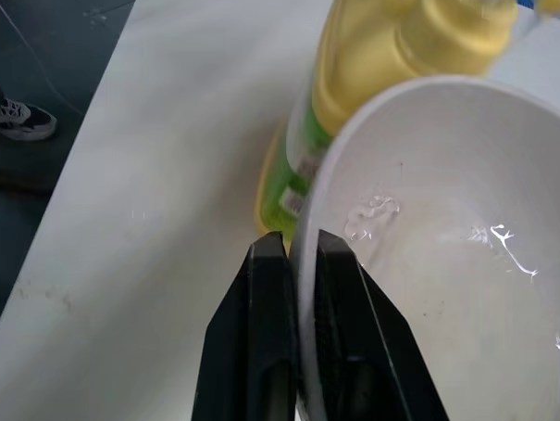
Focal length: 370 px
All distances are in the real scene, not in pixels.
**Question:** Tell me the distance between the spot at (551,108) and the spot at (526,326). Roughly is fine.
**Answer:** About 83mm.

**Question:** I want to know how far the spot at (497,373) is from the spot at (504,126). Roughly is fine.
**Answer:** 90mm

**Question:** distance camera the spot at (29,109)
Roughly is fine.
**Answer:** Maybe 1112mm.

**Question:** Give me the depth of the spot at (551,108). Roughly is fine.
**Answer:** It's 125mm away.

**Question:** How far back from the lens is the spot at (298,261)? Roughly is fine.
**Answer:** 75mm or so.

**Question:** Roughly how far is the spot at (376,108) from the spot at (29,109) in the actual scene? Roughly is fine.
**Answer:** It's about 1321mm.

